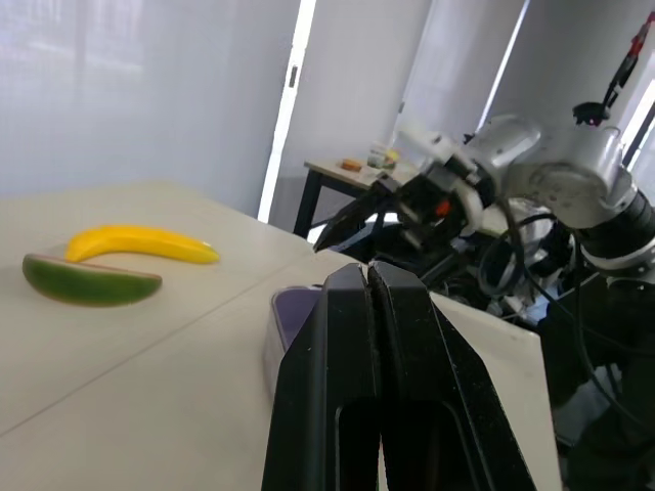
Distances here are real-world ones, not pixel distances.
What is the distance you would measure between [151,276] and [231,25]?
0.77m

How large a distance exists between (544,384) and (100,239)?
0.59 metres

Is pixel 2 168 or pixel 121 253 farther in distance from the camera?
pixel 2 168

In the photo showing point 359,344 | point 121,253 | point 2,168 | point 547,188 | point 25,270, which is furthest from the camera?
point 2,168

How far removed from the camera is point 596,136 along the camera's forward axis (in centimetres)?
29.8

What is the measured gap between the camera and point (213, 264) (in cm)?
56.6

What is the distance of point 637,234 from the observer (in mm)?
333

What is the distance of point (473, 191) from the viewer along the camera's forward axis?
0.29 meters

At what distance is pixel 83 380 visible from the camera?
32.8 centimetres

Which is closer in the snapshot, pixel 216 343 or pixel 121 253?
pixel 216 343

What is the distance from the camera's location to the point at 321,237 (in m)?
0.33

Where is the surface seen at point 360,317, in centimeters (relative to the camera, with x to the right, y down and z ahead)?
(0.5, 1.3, 6.9)

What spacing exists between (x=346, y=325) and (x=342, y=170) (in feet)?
4.38

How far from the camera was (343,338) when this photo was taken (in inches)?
2.54

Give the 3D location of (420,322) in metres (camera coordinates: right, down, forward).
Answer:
(0.015, 0.013, 0.067)

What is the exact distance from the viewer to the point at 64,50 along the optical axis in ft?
2.24

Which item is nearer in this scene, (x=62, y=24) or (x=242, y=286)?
(x=242, y=286)

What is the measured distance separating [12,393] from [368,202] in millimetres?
308

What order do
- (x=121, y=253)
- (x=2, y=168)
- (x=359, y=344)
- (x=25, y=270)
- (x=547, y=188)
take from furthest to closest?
(x=2, y=168), (x=121, y=253), (x=25, y=270), (x=547, y=188), (x=359, y=344)

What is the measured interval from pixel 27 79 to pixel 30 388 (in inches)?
22.56

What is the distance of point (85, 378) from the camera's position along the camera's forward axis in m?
0.33

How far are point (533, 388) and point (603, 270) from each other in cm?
20.0

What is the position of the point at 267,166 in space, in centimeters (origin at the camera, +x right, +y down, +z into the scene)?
(-20.3, -25.1, 132.6)
